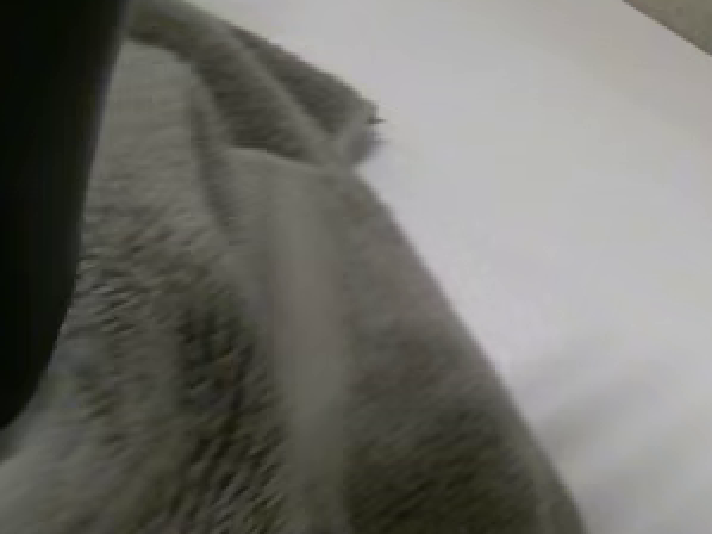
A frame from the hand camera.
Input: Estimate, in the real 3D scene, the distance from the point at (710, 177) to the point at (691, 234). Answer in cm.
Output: The real-world distance between the point at (710, 177) and the point at (691, 234) is approximately 6.5 cm.
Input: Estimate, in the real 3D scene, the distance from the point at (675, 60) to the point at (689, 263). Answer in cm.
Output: The real-world distance between the point at (675, 60) and the point at (689, 263) is approximately 23.3 cm.
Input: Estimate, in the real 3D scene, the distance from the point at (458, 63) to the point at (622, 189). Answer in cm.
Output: The real-world distance between the point at (458, 63) and the point at (622, 189) is approximately 14.3 cm.
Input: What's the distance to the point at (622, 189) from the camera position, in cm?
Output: The point at (622, 189) appears at a camera distance of 54.0 cm.
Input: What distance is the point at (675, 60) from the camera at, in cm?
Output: Looking through the camera, the point at (675, 60) is about 67.1 cm away.
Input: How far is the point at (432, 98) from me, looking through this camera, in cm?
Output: The point at (432, 98) appears at a camera distance of 57.5 cm.
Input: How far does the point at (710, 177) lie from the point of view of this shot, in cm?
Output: The point at (710, 177) is at a depth of 56.3 cm.
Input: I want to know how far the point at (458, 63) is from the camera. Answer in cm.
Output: The picture puts the point at (458, 63) at a depth of 61.2 cm.
